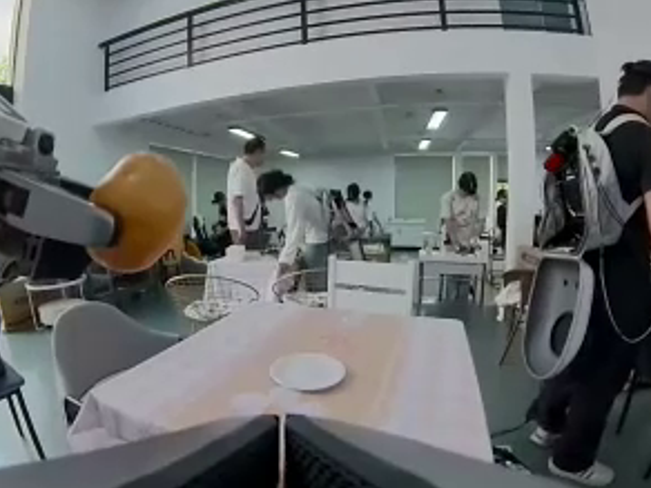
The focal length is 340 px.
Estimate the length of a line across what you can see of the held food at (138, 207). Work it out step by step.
Real size ~ 8.0 cm
Edge pixels: (136, 154), (141, 270)
Size in pixels = sqrt((141 - 136)**2 + (270 - 154)**2) = 116 px
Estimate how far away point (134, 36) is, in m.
4.21
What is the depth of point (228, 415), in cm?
53.9
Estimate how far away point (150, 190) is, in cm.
21.0
